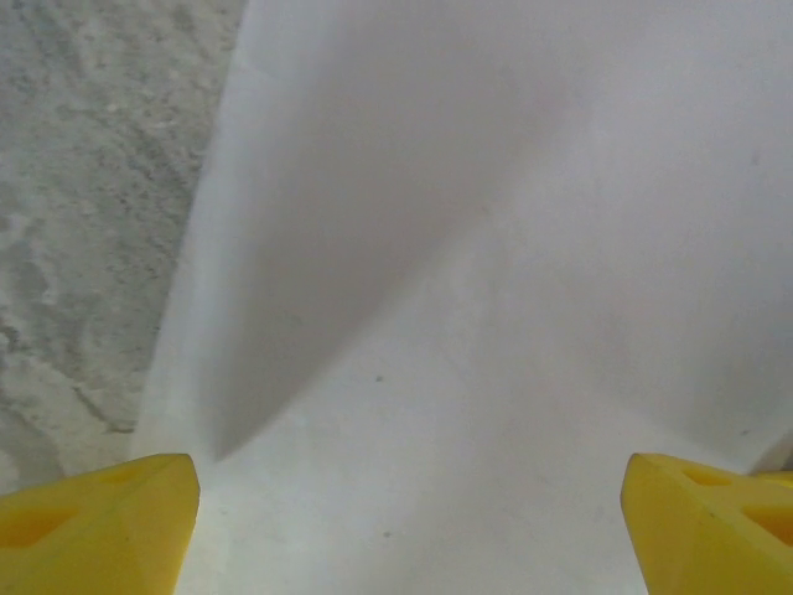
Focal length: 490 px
[request] distance left right from fingers to the white sheet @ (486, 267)? A rough figure will do.
[reply] Right: 0.02 metres.
[request] How far must you still advance to be level with the white sheet? A rough figure will do.
[reply] Approx. 0.04 metres.
